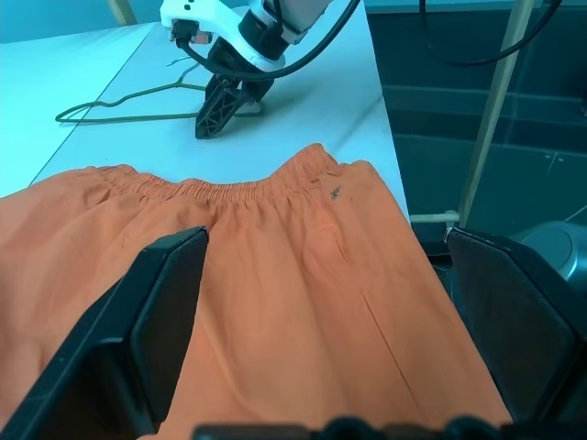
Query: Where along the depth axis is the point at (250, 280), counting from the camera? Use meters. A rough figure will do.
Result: Approximately 0.24 m.
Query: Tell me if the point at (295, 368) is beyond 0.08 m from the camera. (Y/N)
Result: Y
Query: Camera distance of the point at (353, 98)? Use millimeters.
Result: Maybe 403 mm.
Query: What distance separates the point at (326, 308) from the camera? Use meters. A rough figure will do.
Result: It's 0.23 m away.
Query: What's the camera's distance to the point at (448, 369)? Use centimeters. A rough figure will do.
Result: It's about 19 cm away.
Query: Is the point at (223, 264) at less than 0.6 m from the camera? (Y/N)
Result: Y
